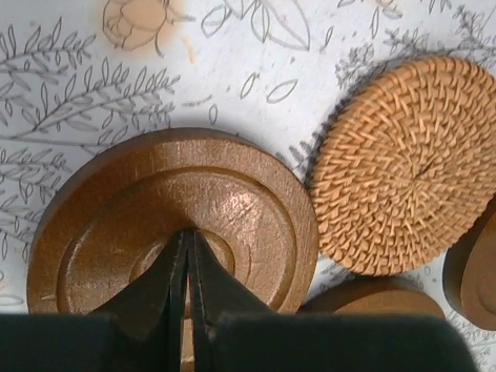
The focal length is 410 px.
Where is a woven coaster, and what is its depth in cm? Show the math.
Location: (411, 159)
Edges: (348, 268), (471, 63)
Span in the image = sqrt((471 - 348)**2 + (268 - 63)**2) = 239 px
Actual span ~ 9.5 cm
Distance from the camera = focal length * actual span / span in the image = 410 * 9.5 / 239 = 16.3 cm
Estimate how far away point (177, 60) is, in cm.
12.7
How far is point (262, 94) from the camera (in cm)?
14.1
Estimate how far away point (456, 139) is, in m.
0.17
